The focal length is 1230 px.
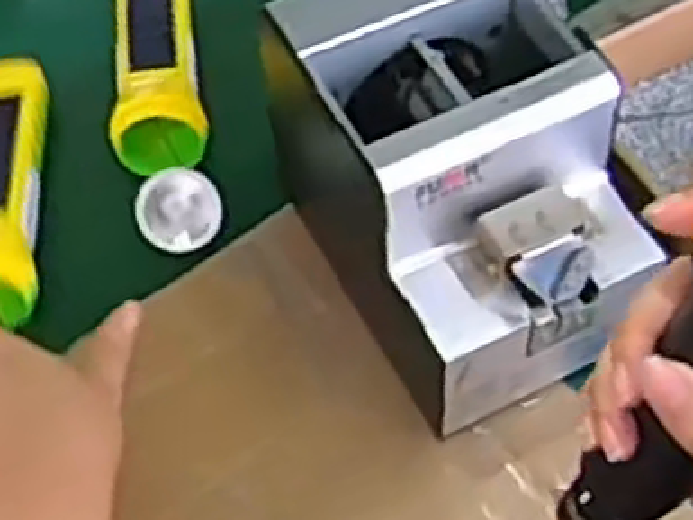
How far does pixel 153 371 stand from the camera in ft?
2.08

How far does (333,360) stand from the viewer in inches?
25.55

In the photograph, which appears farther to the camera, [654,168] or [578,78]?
[654,168]

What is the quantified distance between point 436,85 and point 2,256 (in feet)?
0.81

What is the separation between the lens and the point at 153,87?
721mm

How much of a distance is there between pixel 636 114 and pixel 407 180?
219mm

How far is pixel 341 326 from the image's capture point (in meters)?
0.66

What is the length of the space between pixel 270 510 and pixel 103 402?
4.26 inches

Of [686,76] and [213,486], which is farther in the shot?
[686,76]

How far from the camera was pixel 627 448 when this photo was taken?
35.9 cm

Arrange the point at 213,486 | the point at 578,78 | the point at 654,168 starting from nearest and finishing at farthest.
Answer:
1. the point at 578,78
2. the point at 213,486
3. the point at 654,168

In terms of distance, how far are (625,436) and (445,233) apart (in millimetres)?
225

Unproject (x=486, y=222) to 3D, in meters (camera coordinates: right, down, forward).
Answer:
(0.064, -0.017, 0.562)

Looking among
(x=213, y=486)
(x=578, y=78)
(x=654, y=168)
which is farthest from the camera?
(x=654, y=168)

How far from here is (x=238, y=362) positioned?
64.4 centimetres

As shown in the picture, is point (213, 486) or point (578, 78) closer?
point (578, 78)

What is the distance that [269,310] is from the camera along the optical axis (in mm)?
663

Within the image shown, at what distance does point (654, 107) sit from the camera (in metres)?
0.71

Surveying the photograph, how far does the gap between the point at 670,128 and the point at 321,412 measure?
0.26 meters

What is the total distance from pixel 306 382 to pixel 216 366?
0.05 metres

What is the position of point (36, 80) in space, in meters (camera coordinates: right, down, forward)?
(-0.175, -0.102, 0.728)

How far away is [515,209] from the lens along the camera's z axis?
567mm

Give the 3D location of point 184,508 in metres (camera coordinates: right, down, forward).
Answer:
(-0.078, 0.121, 0.599)
